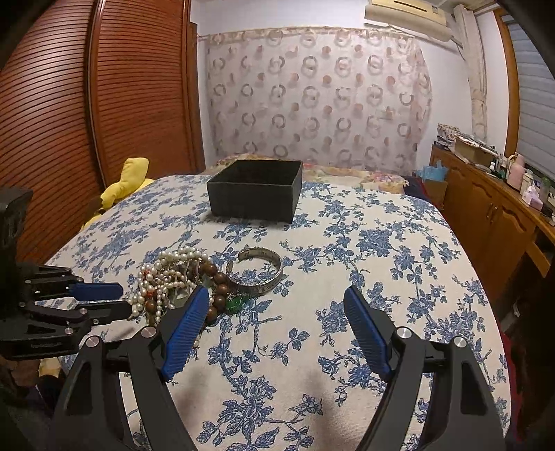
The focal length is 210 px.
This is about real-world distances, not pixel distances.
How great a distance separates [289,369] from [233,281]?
97 millimetres

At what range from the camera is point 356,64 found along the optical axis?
1425mm

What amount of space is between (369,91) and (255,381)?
2.212 meters

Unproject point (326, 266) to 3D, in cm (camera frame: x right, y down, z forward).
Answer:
(5.5, 3.6, 22.9)

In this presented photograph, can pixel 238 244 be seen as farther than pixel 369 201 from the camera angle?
No

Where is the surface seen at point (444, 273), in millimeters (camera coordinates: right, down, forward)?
(210, 49, 203)

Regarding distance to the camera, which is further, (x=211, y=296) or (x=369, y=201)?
(x=369, y=201)

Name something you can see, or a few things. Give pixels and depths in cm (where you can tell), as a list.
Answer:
- pearls [163,277]: 19.2 cm
- slatted wooden door [69,104]
- bangle [267,287]
- wooden sideboard [485,207]
- wooden beads [220,277]: 19.9 cm
- yellow plush toy [128,180]: 58.9 cm

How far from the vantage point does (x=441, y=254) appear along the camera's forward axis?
232 mm

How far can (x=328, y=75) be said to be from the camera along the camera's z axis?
1.569 m

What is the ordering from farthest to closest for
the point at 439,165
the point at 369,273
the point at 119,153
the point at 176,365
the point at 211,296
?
the point at 439,165 → the point at 119,153 → the point at 369,273 → the point at 211,296 → the point at 176,365

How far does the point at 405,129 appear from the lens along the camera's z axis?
1614mm

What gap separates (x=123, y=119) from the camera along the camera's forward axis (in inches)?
27.75

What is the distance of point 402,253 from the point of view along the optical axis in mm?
240

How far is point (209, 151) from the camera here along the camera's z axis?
2241 millimetres

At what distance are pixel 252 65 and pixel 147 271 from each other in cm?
226.5

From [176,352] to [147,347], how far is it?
0.012m

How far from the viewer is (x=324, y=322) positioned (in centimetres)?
17.1
